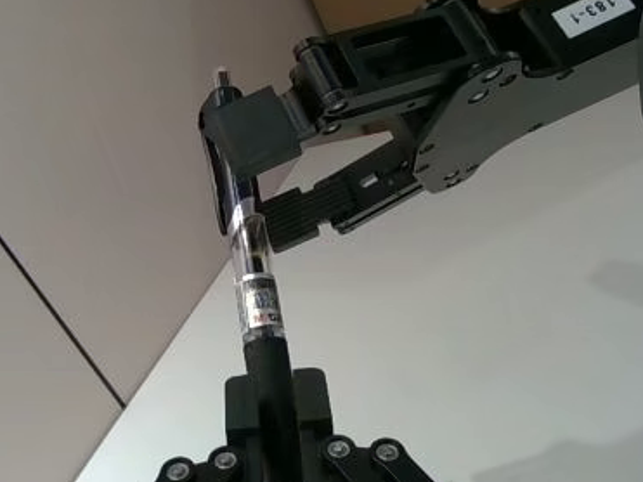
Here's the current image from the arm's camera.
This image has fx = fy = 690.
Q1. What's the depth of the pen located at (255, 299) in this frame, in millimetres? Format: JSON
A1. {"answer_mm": 186}

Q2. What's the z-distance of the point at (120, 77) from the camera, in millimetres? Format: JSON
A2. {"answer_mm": 618}

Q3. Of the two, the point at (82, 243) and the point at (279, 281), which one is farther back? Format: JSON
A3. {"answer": "point at (279, 281)"}

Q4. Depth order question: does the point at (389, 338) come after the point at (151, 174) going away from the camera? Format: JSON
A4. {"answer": false}

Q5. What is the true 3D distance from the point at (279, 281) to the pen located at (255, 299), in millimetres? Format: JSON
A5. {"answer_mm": 476}

